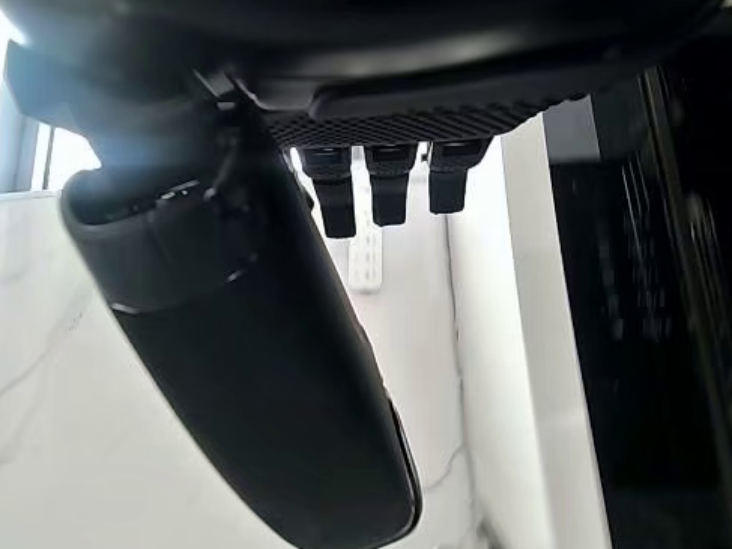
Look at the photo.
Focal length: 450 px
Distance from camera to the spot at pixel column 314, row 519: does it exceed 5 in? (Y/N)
N
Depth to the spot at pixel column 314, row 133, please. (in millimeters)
80 mm
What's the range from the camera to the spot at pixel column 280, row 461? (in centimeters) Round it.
7 cm
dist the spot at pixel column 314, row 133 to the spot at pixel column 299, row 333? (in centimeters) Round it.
4 cm
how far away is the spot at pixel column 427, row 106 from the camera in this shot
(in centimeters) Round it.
6 cm
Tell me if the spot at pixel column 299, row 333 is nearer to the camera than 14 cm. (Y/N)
Y
